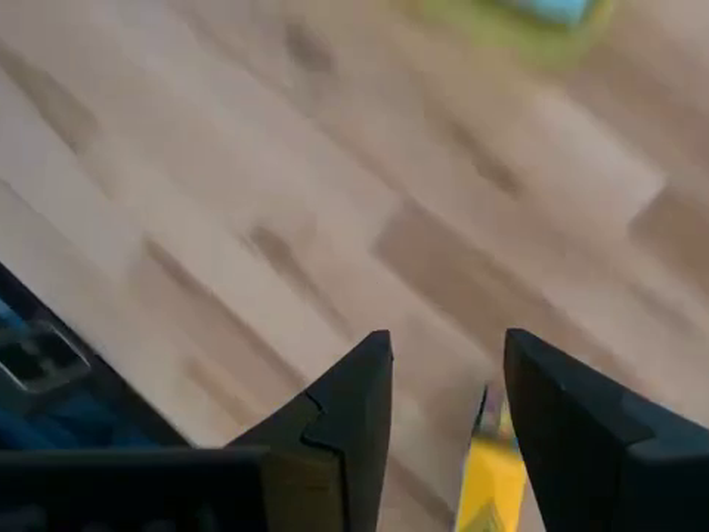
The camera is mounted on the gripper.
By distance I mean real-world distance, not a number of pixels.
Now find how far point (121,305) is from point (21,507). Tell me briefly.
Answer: Looks like 13.3 inches.
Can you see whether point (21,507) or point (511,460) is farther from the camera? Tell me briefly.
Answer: That's point (511,460).
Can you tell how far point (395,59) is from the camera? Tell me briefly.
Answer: Depth: 10.5 inches.
